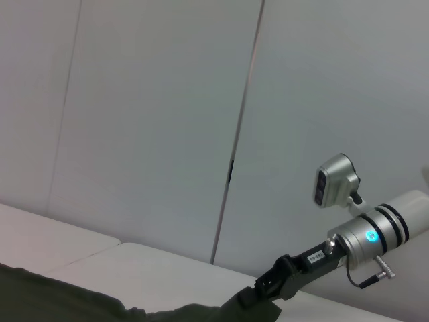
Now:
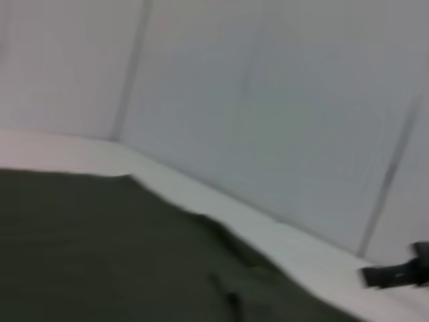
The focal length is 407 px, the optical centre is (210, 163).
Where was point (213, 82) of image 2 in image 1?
[26, 90]
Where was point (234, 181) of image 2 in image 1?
[71, 203]
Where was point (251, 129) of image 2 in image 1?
[81, 140]
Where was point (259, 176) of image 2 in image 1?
[98, 192]
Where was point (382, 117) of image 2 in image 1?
[215, 112]
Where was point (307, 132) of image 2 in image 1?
[143, 137]
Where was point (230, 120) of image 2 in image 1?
[54, 133]
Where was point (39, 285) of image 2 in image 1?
out of view
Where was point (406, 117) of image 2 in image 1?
[238, 110]
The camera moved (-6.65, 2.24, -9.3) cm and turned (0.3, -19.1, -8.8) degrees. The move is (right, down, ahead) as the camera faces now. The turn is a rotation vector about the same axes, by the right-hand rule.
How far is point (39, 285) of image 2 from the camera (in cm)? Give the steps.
Match in image 1: out of view, so can't triangulate
Depth ≈ 38.8 cm
